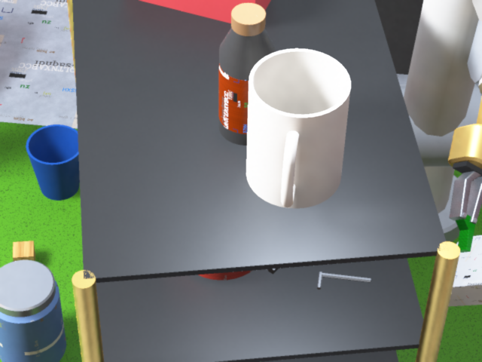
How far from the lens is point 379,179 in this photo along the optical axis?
117.4cm

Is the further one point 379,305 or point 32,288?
point 32,288

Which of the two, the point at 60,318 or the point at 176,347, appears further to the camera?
the point at 60,318

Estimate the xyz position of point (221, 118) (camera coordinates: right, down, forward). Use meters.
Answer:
(-0.018, -0.058, 1.195)

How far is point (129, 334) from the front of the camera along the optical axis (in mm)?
1216

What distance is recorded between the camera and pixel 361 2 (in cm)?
135.0

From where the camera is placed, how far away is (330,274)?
1266mm

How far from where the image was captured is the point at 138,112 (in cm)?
122.9

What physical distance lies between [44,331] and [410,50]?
74.16 inches

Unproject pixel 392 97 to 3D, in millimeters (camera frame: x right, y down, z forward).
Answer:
(148, -81, 1250)

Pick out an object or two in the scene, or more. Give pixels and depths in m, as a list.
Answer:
- bottle (239, 68): 1.133 m
- hex key (339, 277): 1.264 m

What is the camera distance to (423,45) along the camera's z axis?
4.687 feet

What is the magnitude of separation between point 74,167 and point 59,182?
0.029m

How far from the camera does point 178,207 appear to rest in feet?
3.758

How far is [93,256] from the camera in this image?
43.52 inches

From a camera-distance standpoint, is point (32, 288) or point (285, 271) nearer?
point (285, 271)

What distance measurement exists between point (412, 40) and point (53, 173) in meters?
1.658

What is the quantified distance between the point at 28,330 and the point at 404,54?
1906mm
